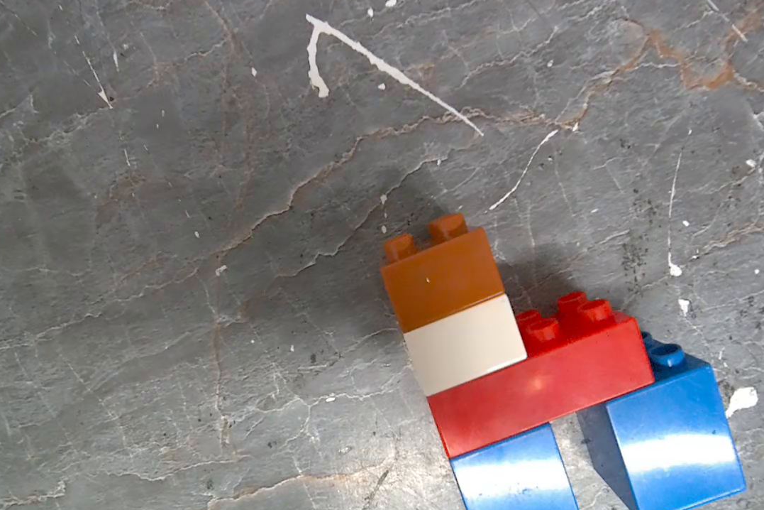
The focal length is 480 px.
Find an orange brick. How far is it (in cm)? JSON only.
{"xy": [444, 278], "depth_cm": 13.5}
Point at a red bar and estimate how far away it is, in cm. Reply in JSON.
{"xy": [586, 364], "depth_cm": 13.6}
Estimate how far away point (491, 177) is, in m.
0.162
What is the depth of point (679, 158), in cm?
15.8
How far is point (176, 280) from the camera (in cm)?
17.1
